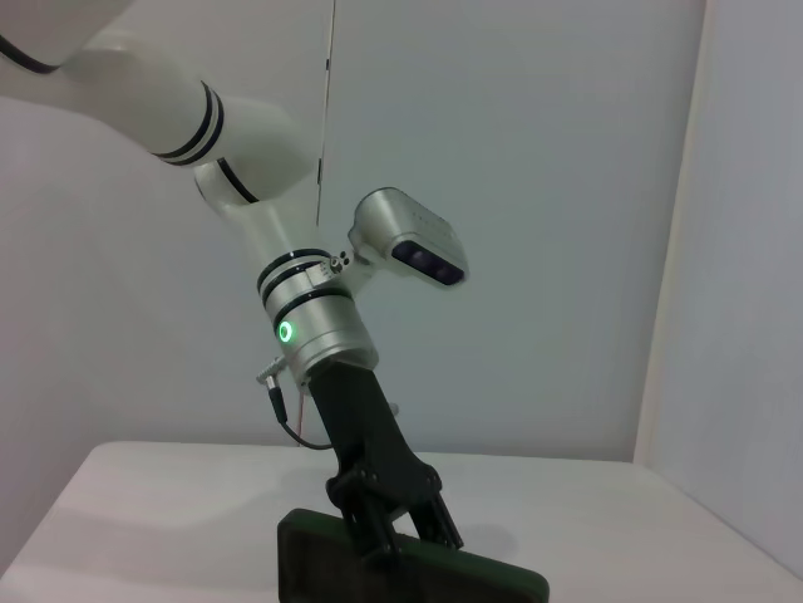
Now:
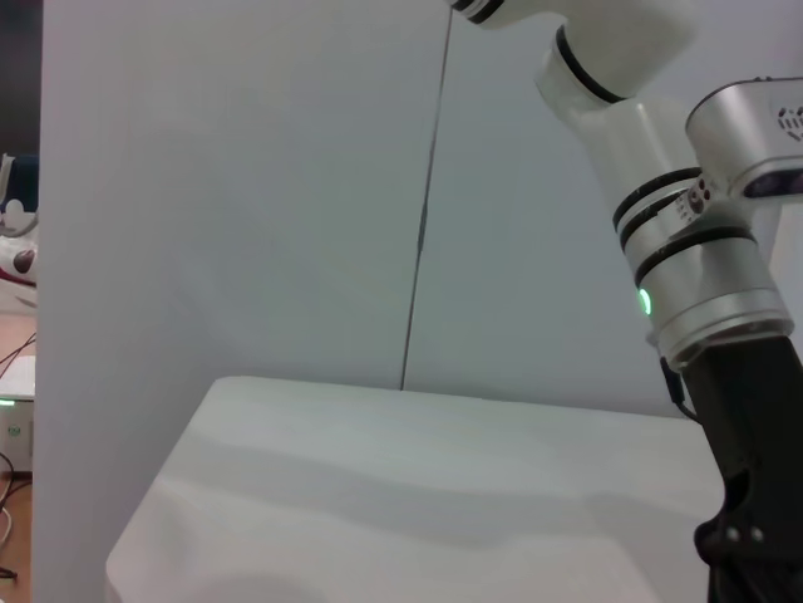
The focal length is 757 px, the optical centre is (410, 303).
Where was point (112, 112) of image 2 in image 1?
out of view
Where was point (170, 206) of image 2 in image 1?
[45, 275]
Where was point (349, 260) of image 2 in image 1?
[241, 323]
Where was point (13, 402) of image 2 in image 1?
out of view
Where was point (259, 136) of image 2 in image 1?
[138, 199]
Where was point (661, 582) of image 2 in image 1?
out of view
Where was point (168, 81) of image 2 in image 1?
[38, 146]
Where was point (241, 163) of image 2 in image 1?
[120, 228]
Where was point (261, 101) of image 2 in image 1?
[139, 163]
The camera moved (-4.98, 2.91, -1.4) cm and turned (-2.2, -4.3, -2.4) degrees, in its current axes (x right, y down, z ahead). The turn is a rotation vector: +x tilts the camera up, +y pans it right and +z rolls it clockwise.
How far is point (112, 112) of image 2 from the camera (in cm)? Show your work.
In image 1: out of view, so can't triangulate
Depth by eye ≈ 74.9 cm
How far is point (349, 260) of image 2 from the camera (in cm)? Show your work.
In image 1: (241, 323)
Lens distortion: small
Corrected for the turn = (241, 323) rotated by (2.2, 4.3, 2.4) degrees = (300, 288)
Disparity in x = 300 - 349 = -49 px
Pixels from centre = 300 - 410 = -110 px
Depth = (focal length × move right - pixels from centre × move ahead) / disparity = (757 × (-4.98) - (-110) × (-1.4)) / (-49) = (-3769.86 - 154) / (-49) = -3923.86 / (-49) = 80.1 cm
